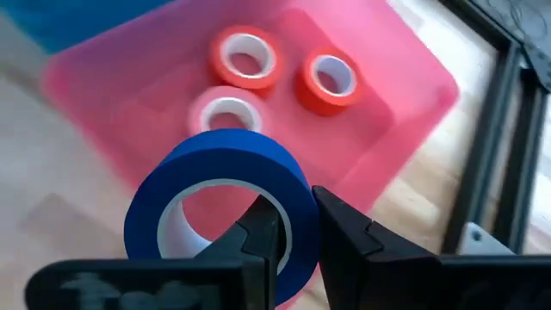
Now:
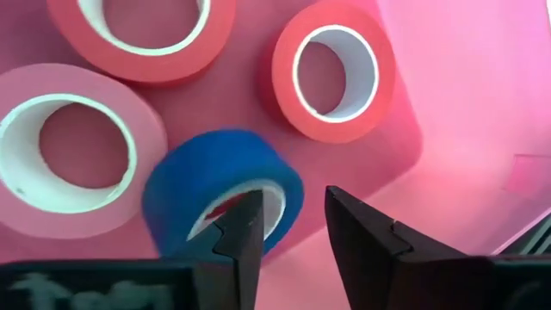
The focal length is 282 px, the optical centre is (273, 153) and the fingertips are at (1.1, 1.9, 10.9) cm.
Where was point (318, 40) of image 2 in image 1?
[321, 69]
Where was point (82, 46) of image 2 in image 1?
[225, 76]
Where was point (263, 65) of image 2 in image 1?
[297, 80]
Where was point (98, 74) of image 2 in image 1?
[235, 88]
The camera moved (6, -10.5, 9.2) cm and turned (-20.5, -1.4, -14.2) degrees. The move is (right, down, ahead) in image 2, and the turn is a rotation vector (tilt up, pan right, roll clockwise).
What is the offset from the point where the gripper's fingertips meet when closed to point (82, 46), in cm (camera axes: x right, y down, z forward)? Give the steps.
Same point in image 1: (225, 76)
Lens distortion: small
Without the rotation = (225, 76) rotated by (20.5, 1.4, 14.2) degrees = (262, -60)
Shift in x = 262 − 82 = 180 px
Pixels from centre = 262 − 273 = -11 px
Depth = (focal length × move right − pixels from centre × move ahead) / shift = (282 × 6 − (-11) × 9.2) / 180 = (1692 − (-101.2)) / 180 = 1793.2 / 180 = 10.0 cm
Right of the camera ≈ -6.9 cm
Down from the camera ≈ -3.8 cm
From the fingertips = (right, down, depth) − fingertips = (-6.9, -3.8, 10.0) − (1.1, 1.9, 10.9) = (-8.0, -5.7, -0.9) cm
Between the fingers? no
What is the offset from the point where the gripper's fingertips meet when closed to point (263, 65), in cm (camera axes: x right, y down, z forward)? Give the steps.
Same point in image 1: (297, 80)
Lens distortion: small
Without the rotation = (297, 80) rotated by (20.5, 1.4, 14.2) degrees = (343, -32)
Shift in y = -32 − 65 = -97 px
Pixels from centre = -32 − 153 = -185 px
Depth = (focal length × move down − pixels from centre × move ahead) / shift = (282 × (-10.5) − (-185) × 9.2) / (-97) = (-2961 − (-1702)) / (-97) = -1259 / (-97) = 13.0 cm
Right of the camera = (x − centre x) × depth / focal length = (263 − 273) × 13.0 / 282 = -0.5 cm
Down from the camera = (y − centre y) × depth / focal length = (65 − 153) × 13.0 / 282 = -4.1 cm
From the fingertips = (right, down, depth) − fingertips = (-0.5, -4.1, 13.0) − (1.1, 1.9, 10.9) = (-1.6, -6.0, 2.1) cm
Between the fingers? no
